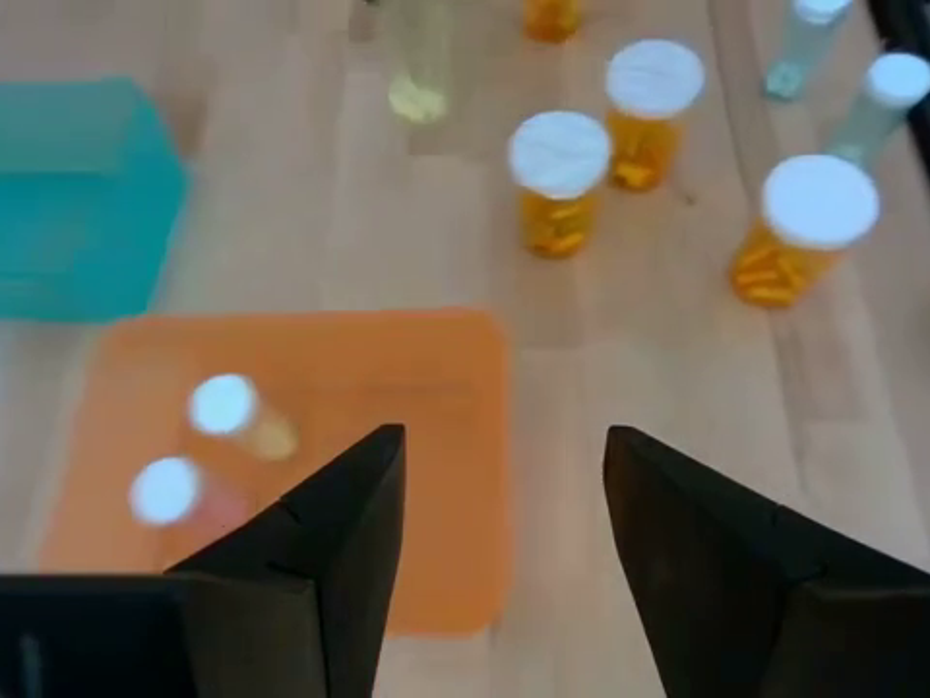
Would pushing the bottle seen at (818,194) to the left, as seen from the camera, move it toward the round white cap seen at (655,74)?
yes
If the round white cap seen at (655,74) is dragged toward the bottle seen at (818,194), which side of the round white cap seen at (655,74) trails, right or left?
left
